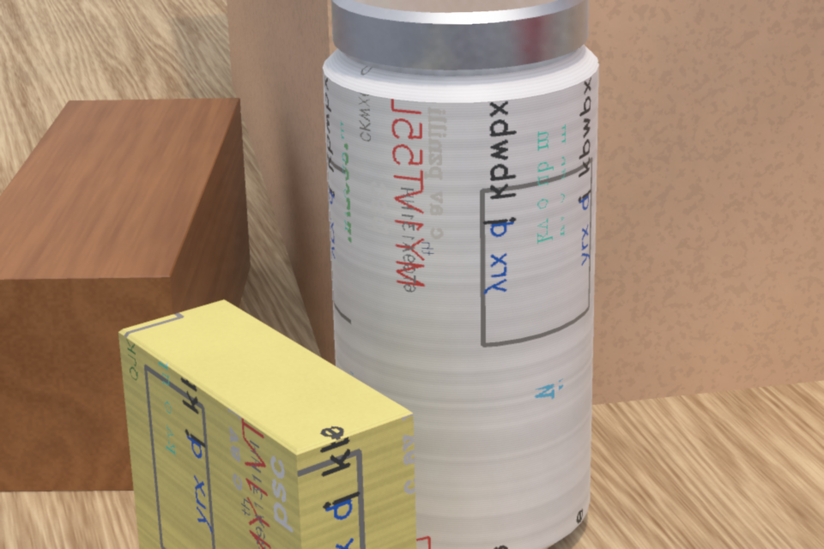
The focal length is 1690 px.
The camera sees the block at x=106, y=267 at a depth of 47.1 centimetres.
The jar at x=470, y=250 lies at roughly 40.7 centimetres from the camera.
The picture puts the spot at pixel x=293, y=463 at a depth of 33.2 centimetres.
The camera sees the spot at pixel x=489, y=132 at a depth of 39.6 centimetres.
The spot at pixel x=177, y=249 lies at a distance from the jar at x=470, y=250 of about 11.1 centimetres.
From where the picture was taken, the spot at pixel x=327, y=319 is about 54.3 centimetres away.
